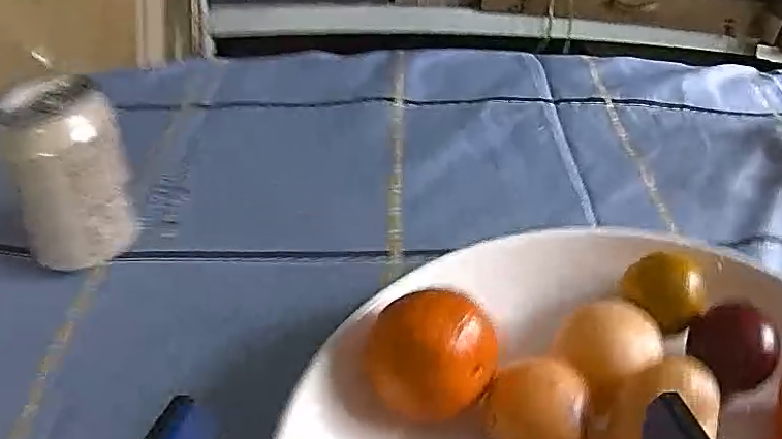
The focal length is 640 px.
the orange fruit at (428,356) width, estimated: 4.7 cm
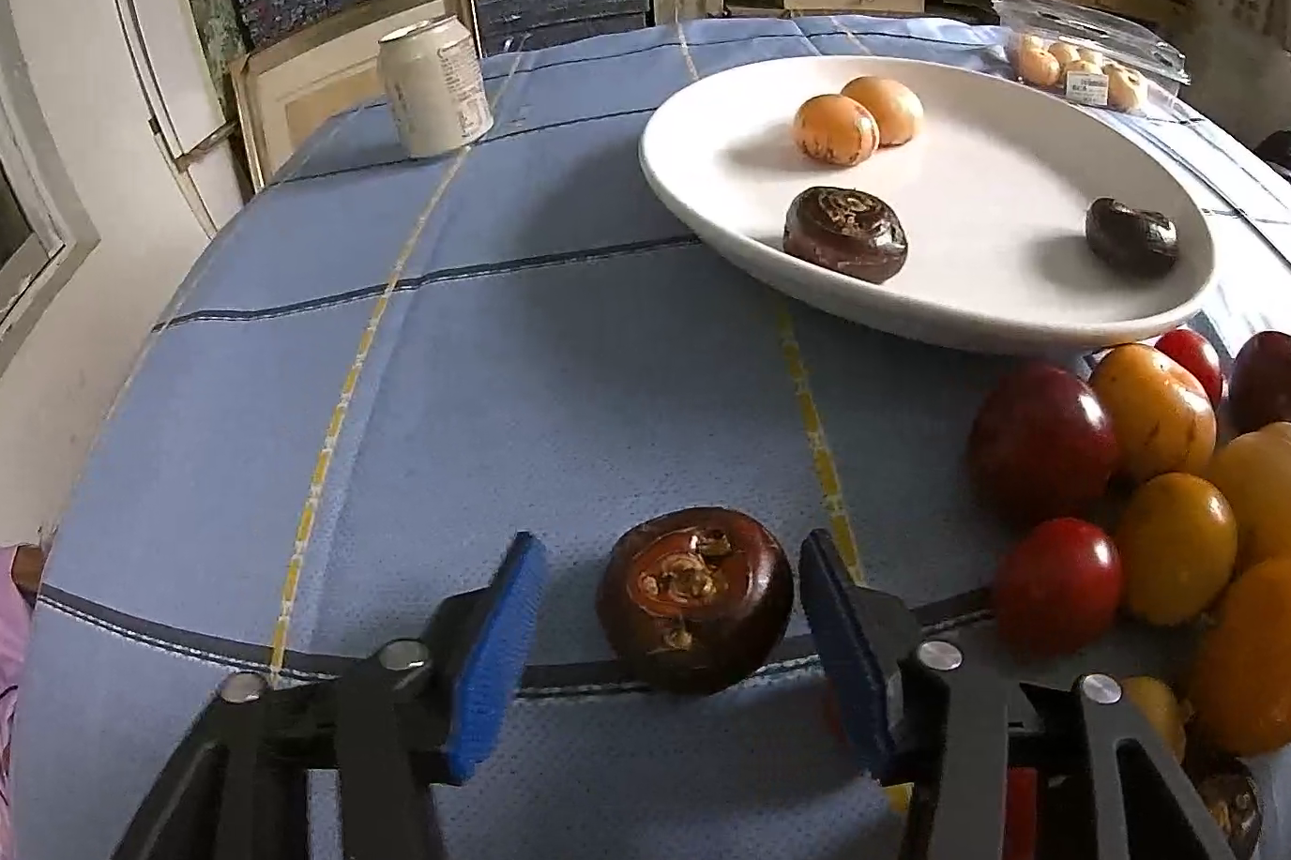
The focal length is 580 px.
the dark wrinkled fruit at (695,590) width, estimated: 4.0 cm
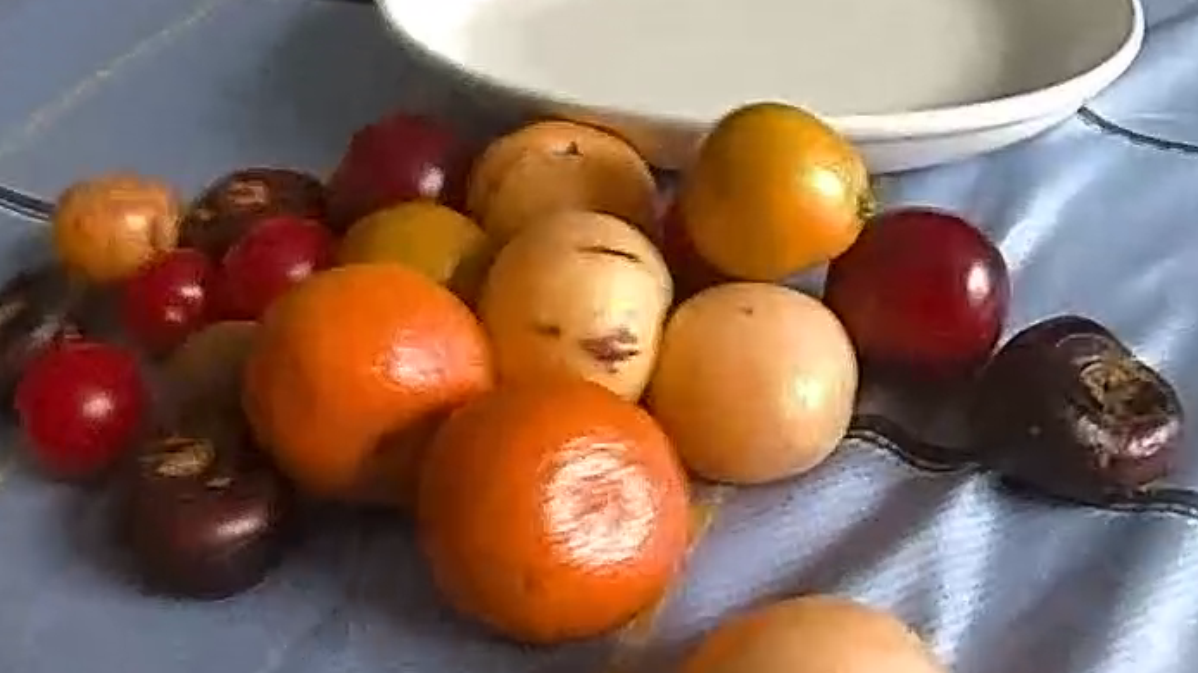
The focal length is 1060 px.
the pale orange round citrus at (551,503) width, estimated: 4.5 cm
